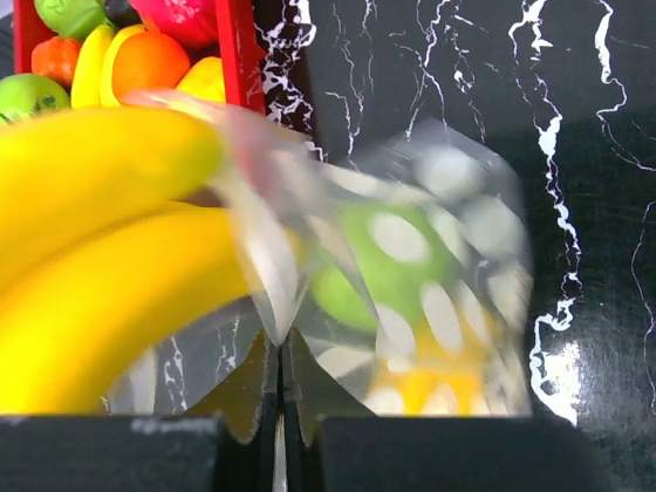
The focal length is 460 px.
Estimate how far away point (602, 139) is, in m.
0.30
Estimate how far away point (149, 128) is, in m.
0.14
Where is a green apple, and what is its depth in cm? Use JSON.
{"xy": [21, 96], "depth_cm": 43.8}
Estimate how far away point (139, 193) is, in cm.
13.1
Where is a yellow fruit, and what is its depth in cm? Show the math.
Position in the image: (45, 352)
Edge pixels: (11, 289), (98, 402)
Size in pixels = √((98 - 11)² + (402 - 289)²) = 143 px
True size ≈ 3.4 cm
Depth = focal length × true size / size in pixels = 460 × 3.4 / 143 = 10.9 cm
